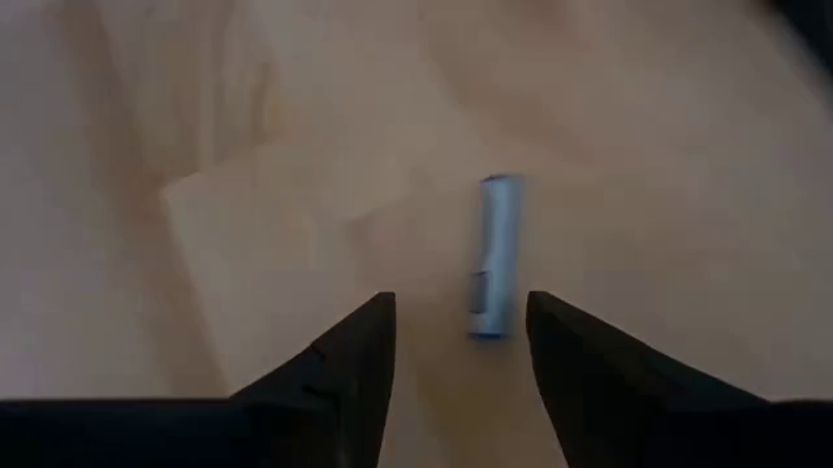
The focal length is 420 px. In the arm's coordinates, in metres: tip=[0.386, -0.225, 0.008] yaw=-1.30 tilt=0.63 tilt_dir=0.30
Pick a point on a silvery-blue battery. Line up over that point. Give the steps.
Silvery-blue battery: pixel (492, 304)
Spot straight below the gripper: (457, 312)
Error right in the picture ≈ 0.009 m
Error up in the picture ≈ 0.003 m
Picture right, in the arm's axes = (cos(yaw), sin(yaw)) = (cos(-1.30), sin(-1.30)) = (0.267, -0.964)
Picture up, in the arm's axes = (-sin(yaw), cos(yaw)) = (0.964, 0.267)
Move = error right × picture right + error up × picture up = 0.009 × (0.267, -0.964) + 0.003 × (0.964, 0.267) = (0.005, -0.008) m
Target = tip + move = (0.386, -0.225) + (0.005, -0.008) = (0.391, -0.233) m
Distance to move = √(0.005² + (-0.008)²) = 0.009 m
Lined up to begin with (within 0.02 m)? 0.009 < 0.02, so yes
